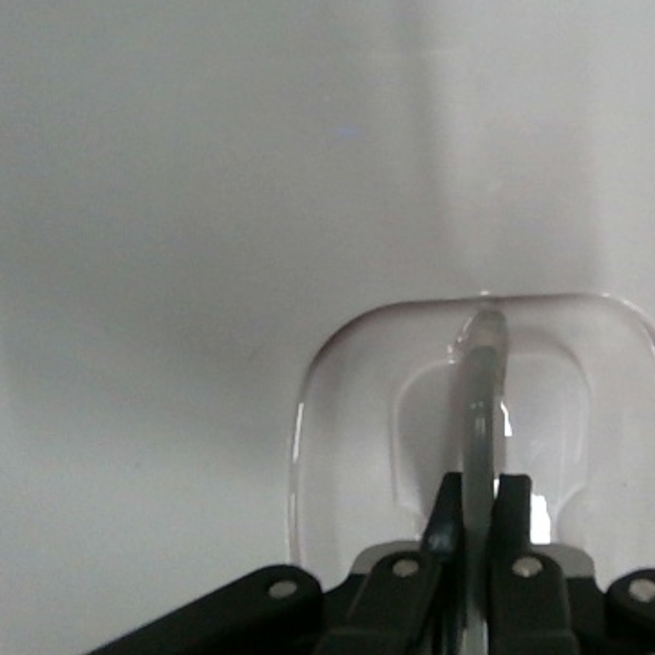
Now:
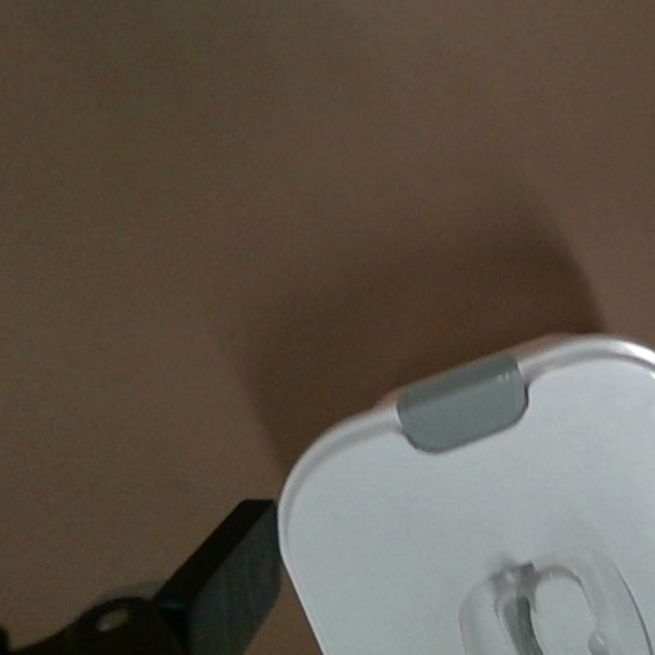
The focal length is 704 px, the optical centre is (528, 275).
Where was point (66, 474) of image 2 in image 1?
out of view
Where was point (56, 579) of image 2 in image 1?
out of view
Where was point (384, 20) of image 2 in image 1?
out of view
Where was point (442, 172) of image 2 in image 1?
out of view
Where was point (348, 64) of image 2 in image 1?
out of view
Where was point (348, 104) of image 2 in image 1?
out of view
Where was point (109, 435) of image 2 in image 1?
out of view
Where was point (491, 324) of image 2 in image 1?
out of view
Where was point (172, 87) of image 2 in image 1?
out of view
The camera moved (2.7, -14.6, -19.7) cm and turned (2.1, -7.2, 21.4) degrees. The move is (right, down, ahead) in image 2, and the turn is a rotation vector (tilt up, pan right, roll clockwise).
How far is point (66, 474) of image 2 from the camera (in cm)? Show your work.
In image 1: out of view, so can't triangulate
Depth ≈ 46.0 cm
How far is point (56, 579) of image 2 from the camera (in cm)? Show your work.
In image 1: out of view, so can't triangulate
Depth ≈ 46.6 cm
